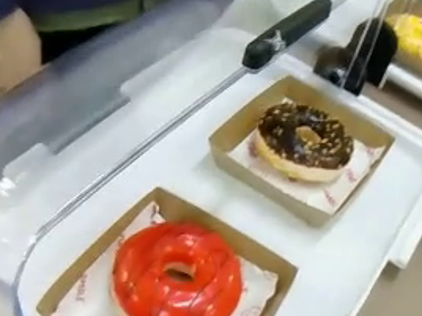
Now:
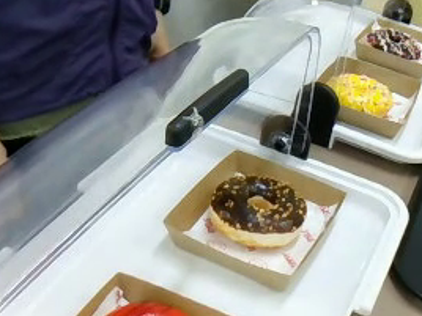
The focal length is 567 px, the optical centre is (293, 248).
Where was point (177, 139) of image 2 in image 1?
[255, 60]
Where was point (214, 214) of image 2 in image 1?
[260, 139]
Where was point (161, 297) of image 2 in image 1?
[198, 219]
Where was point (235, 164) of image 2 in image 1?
[286, 89]
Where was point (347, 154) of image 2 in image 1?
[397, 97]
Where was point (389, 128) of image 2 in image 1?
out of view
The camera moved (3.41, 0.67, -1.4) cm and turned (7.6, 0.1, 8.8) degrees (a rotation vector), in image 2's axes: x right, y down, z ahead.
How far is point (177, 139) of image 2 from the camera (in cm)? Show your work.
Match in image 1: (255, 60)
Lens distortion: too large to triangulate
Estimated depth ≈ 31.8 cm
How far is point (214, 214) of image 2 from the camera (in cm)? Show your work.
Match in image 1: (260, 139)
Lens distortion: small
Without the rotation = (260, 139) rotated by (-7.6, -0.1, -8.8) degrees = (249, 221)
Shift in x = 249 - 214 = 35 px
Pixels from centre = 249 - 293 = -44 px
Depth = (focal length * move right - pixels from centre * move ahead) / shift = (567 * 3.41 - (-44) * (-1.4)) / 35 = (1933.47 - 61.6) / 35 = 1871.87 / 35 = 53.5 cm
